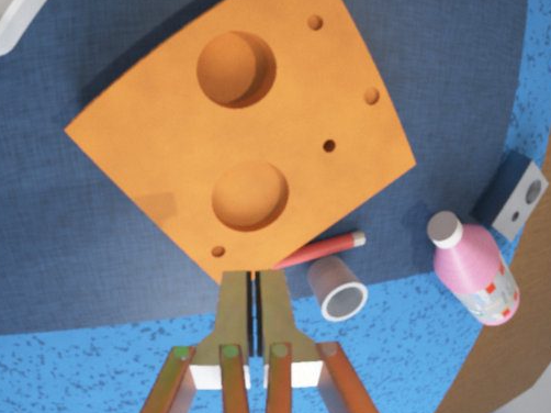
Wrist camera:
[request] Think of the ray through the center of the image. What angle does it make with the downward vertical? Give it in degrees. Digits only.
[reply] 33
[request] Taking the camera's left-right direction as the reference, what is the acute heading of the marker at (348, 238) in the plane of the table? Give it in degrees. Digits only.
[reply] 7
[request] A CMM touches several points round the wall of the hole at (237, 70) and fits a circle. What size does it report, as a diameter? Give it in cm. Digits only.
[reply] 4.3
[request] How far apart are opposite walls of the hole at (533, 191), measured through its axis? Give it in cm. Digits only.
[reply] 3.0
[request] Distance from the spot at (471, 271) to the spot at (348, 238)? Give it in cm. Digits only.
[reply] 12.4
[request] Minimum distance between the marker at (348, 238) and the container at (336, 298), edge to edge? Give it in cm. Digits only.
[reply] 0.8
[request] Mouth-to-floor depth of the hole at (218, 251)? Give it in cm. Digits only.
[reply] 0.4
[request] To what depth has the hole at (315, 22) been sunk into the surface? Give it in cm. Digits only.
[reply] 0.4
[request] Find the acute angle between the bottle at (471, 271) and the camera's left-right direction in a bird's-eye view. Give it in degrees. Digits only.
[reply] 43
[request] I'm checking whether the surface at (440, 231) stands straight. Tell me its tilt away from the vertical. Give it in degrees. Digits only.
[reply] 0
